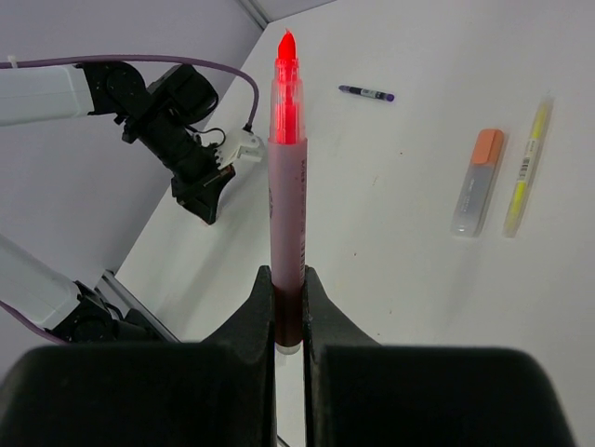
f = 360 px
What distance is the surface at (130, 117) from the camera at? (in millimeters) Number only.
466
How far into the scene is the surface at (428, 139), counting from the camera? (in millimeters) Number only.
426
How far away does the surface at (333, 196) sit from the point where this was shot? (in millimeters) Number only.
479
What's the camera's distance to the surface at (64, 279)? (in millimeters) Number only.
475
